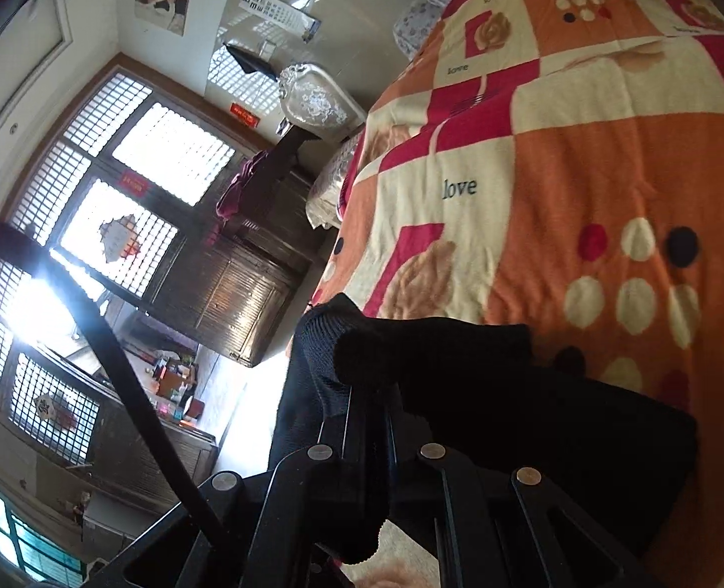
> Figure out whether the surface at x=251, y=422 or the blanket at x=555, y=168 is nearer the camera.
The blanket at x=555, y=168.
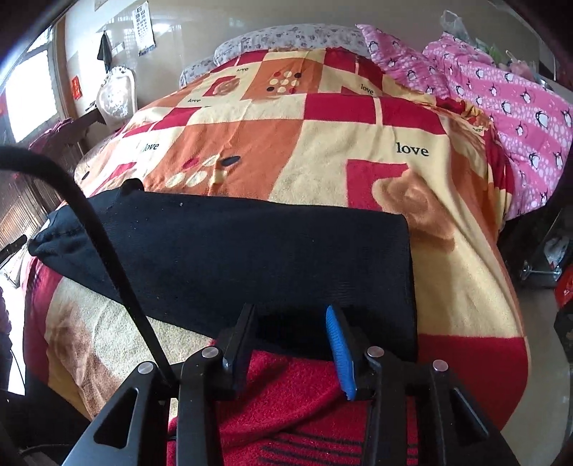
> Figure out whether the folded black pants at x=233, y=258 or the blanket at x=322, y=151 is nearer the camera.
The folded black pants.
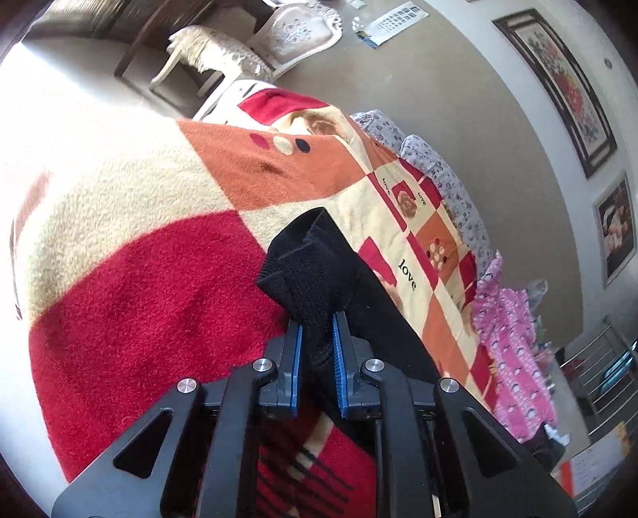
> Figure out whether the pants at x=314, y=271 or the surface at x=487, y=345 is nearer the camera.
The pants at x=314, y=271.
